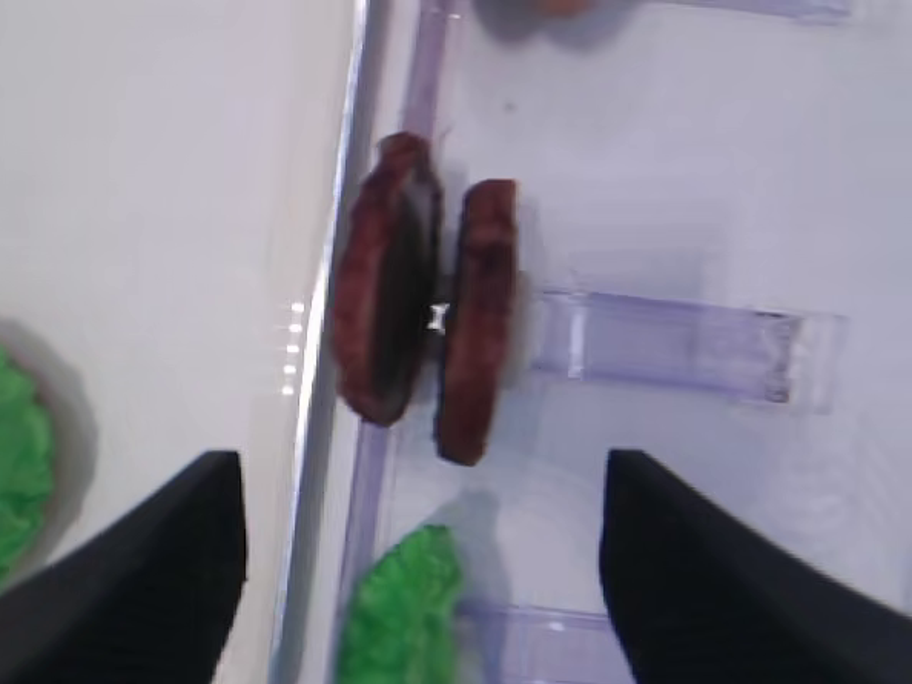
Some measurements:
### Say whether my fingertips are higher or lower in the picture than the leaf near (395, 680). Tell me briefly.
The fingertips are higher in the picture.

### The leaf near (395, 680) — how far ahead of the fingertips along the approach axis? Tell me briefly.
About 10.1 cm, forward only.

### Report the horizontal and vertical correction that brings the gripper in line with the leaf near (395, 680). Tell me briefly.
Jog 1.0 cm to the left and 14.2 cm down.

